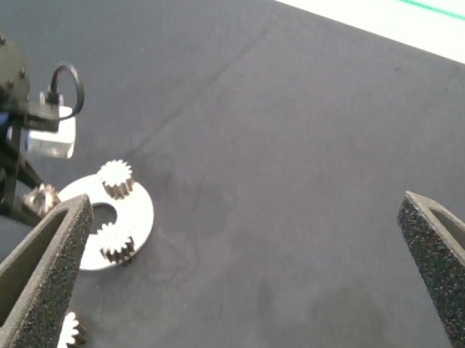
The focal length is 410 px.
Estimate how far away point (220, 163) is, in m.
0.556
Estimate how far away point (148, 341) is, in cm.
43.6
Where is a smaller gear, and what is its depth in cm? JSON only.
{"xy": [71, 343], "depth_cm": 41.6}
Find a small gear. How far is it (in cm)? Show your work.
Position in the image: (116, 173)
Edge pixels: (110, 162), (125, 195)
Span in the image = sqrt((125 - 110)^2 + (195 - 162)^2) = 36 px
Real span: about 4.6 cm
Depth = focal length * real span / span in the image = 410 * 4.6 / 36 = 52.4 cm
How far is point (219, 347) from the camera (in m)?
0.429
